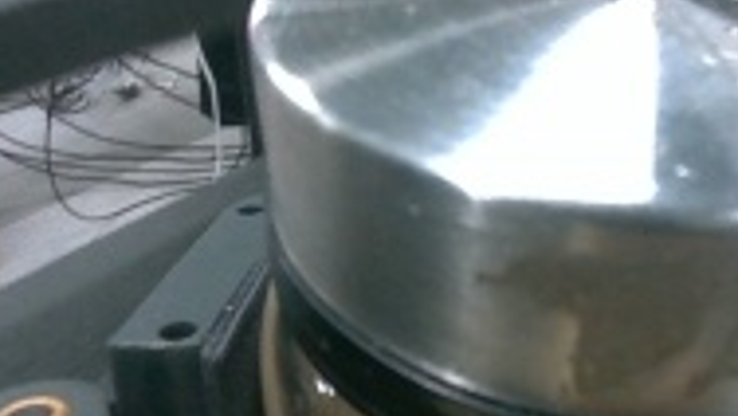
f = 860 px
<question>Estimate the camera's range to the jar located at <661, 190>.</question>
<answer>2.1 inches</answer>
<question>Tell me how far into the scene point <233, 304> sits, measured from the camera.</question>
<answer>3.3 inches</answer>
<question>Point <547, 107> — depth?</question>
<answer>2.4 inches</answer>
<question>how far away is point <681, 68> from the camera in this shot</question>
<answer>2.5 inches</answer>
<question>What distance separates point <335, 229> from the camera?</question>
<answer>2.6 inches</answer>
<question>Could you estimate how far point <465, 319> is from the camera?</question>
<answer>2.4 inches</answer>
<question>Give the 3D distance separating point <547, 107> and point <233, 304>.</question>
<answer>1.5 inches</answer>
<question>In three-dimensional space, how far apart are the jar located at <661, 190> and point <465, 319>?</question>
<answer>0.7 inches</answer>
